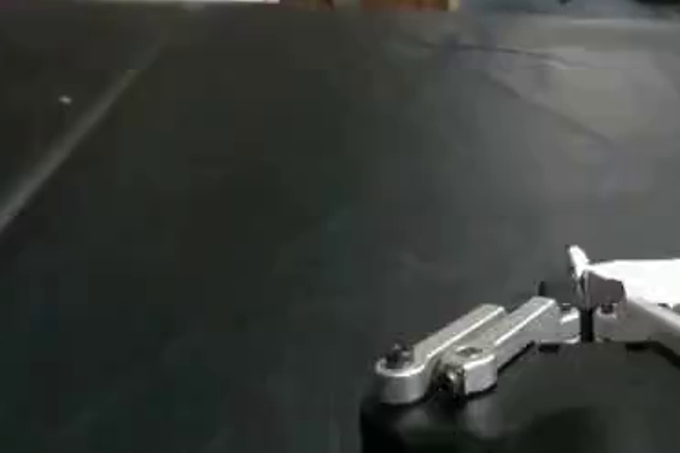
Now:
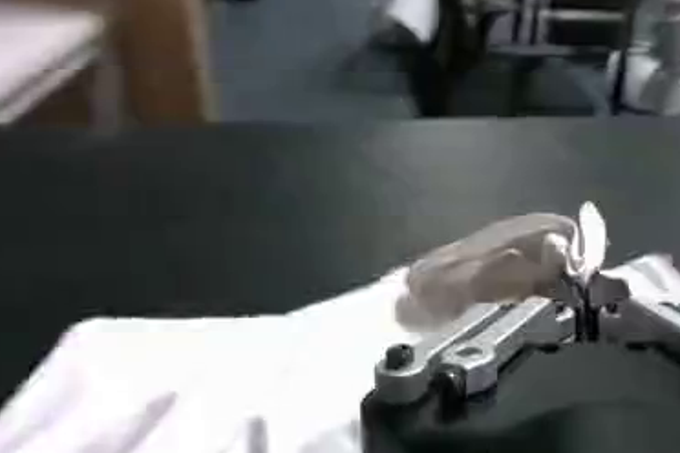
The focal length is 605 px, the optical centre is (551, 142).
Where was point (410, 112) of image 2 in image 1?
out of view
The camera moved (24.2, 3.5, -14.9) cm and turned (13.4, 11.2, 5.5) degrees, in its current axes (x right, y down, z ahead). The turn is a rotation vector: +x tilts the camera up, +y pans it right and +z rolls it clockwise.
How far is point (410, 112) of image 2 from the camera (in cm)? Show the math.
Match in image 1: out of view, so can't triangulate
Depth by eye ≈ 292.1 cm
